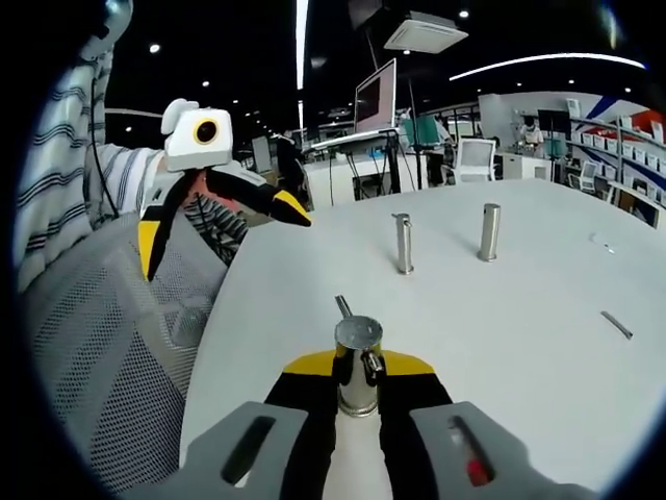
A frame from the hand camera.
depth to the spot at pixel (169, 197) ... 14.0 cm
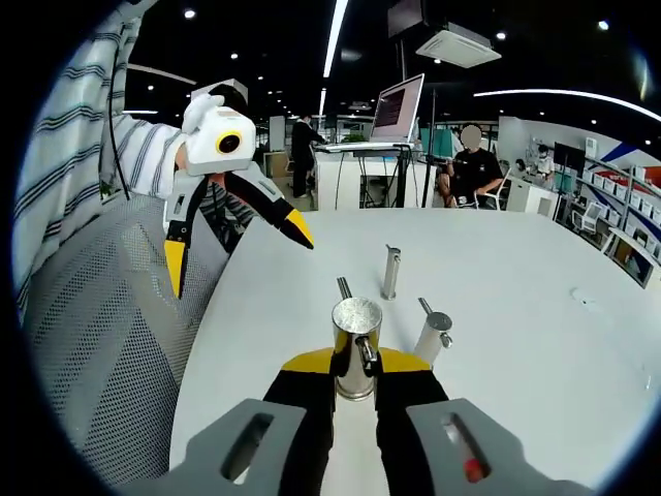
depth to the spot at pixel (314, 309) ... 23.9 cm
